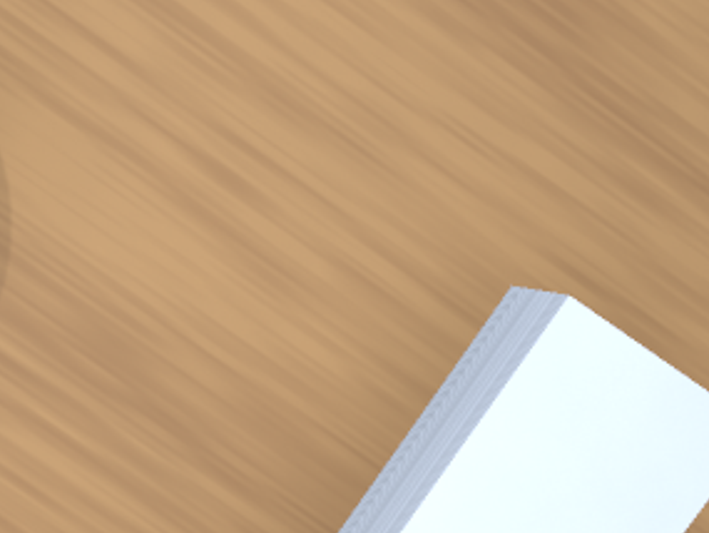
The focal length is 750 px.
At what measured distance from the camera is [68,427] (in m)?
0.213

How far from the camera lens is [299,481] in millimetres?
214

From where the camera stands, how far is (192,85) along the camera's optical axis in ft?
0.698

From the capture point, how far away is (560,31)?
213 millimetres

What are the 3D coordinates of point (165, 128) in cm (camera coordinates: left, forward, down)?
(5.4, 21.3, -3.9)

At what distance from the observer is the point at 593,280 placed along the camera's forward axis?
0.703ft

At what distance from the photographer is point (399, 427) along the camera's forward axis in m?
0.214

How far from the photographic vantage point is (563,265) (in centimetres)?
21.4

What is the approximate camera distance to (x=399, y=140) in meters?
0.213

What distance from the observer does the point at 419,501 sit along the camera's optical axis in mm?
161

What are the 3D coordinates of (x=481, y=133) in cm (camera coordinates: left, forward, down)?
(-3.6, 21.4, -3.7)
